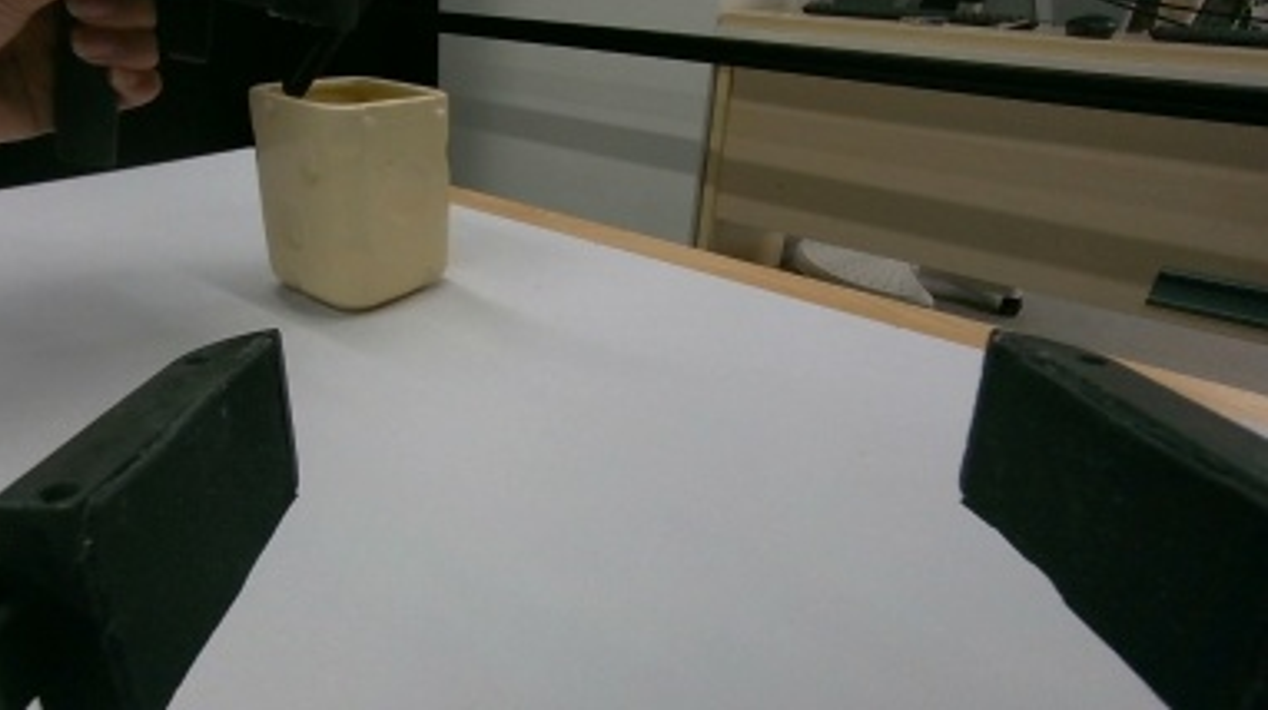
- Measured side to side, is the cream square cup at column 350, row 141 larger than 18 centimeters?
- no
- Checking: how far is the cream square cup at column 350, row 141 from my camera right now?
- 341 millimeters
